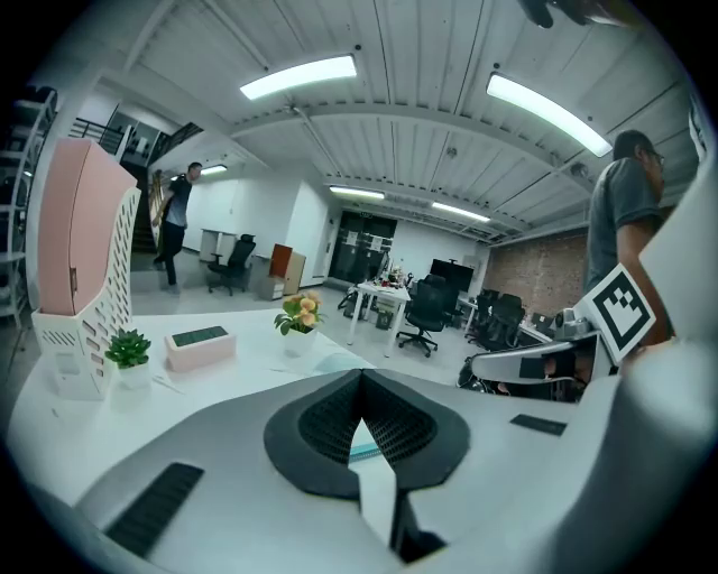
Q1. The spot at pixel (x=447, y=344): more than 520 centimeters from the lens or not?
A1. No.

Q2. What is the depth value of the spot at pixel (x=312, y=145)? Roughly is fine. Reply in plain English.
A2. Somewhere near 240 centimeters.

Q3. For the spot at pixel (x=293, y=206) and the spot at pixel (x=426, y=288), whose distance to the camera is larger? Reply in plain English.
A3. The spot at pixel (x=293, y=206) is further away.

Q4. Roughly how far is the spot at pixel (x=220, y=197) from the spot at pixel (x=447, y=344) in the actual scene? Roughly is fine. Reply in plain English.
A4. Somewhere around 597 centimeters.

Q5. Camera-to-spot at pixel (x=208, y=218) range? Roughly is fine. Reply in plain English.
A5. Roughly 321 centimeters.

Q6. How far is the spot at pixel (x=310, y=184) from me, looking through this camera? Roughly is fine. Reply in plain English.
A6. It's roughly 328 centimeters from the lens.

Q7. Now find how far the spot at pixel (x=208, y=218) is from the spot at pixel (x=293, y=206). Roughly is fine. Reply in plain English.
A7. They're about 248 centimeters apart.

